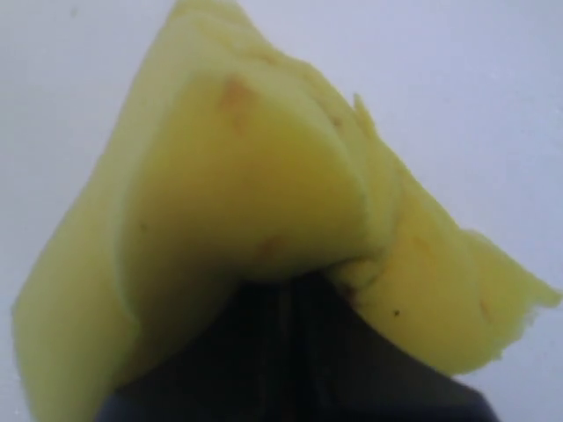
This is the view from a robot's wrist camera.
<question>How far back from the lens is the spot at <76, 54>?
[A] 22.8cm
[B] 11.2cm</question>
<answer>B</answer>
<question>What distance separates the spot at <123, 43> from the camera?
[A] 23.6cm
[B] 49.6cm
[C] 11.3cm
[D] 5.4cm</question>
<answer>C</answer>
<question>how far the spot at <380, 355> from the spot at <76, 54>
[A] 19.8cm
[B] 10.1cm
[C] 2.6cm
[D] 5.1cm</question>
<answer>B</answer>
<question>Is it the spot at <206, 331> or the spot at <96, 96> that's farther from the camera?
[A] the spot at <206, 331>
[B] the spot at <96, 96></question>
<answer>B</answer>
<question>Find out if the spot at <380, 355> is farther than 3cm from the camera
[A] No
[B] Yes</question>
<answer>B</answer>
<question>In three-dimensional space, how far apart are the spot at <206, 331> and the spot at <269, 312> in centimetres?</question>
<answer>1.4cm</answer>
<question>Give me the depth of the spot at <402, 265>.
[A] 12.2cm
[B] 24.1cm
[C] 47.8cm
[D] 6.2cm</question>
<answer>A</answer>
